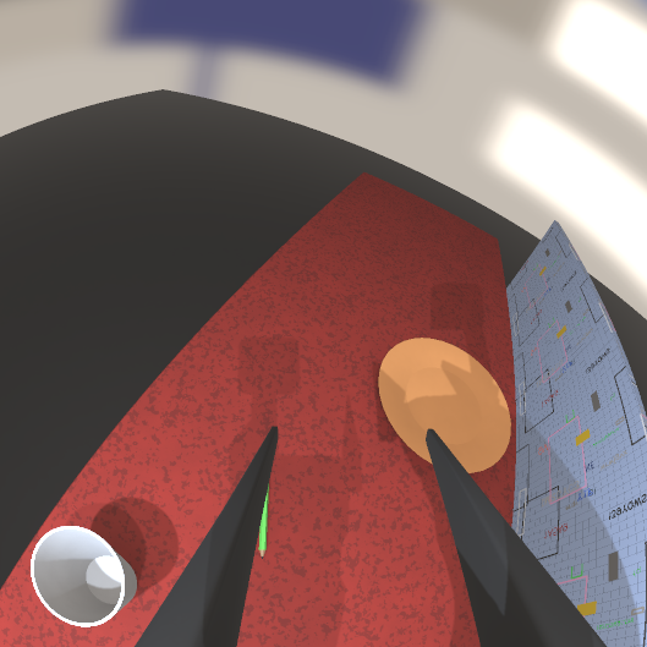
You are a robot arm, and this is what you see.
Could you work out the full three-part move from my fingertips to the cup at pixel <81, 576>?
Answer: Left: 262 mm, down: 225 mm, forward: 17 mm.
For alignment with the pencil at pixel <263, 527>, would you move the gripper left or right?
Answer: Left.
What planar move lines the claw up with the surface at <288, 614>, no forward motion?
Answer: Left: 54 mm, down: 291 mm.
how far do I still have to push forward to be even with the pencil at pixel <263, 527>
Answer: About 139 mm.
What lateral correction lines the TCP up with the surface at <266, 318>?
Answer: Left: 121 mm.
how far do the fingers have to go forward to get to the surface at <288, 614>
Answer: About 61 mm.
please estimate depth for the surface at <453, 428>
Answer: About 508 mm.
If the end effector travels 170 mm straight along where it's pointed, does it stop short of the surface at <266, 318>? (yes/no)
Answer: Yes.
